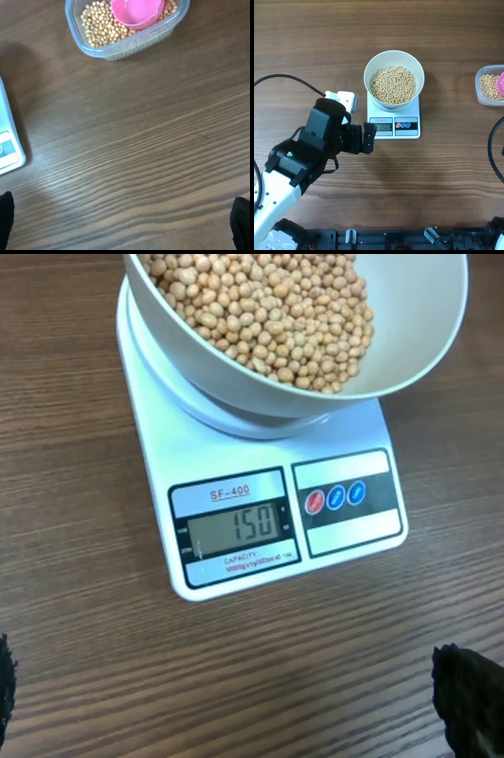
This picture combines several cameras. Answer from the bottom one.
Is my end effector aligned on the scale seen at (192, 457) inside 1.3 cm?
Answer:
nope
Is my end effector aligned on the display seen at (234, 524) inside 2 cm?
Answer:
nope
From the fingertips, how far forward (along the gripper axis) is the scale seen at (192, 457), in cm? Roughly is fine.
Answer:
16 cm forward.
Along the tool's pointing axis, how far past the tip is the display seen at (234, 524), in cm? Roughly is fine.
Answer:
Looks like 15 cm.
